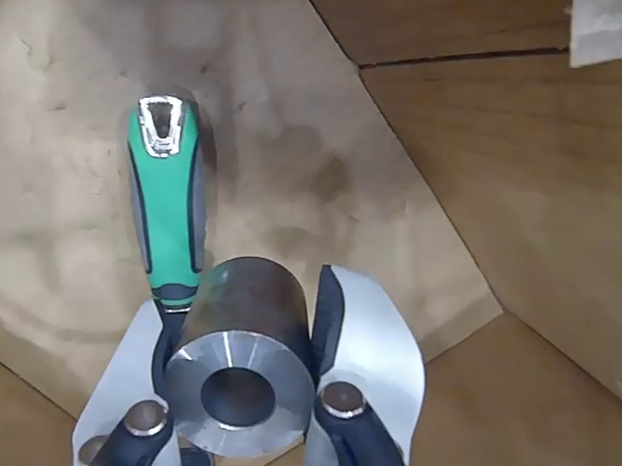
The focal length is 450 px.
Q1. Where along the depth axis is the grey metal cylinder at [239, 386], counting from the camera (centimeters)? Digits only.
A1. 10.8

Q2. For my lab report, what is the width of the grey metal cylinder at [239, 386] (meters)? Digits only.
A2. 0.032

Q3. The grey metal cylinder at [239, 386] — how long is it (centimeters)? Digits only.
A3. 5.1

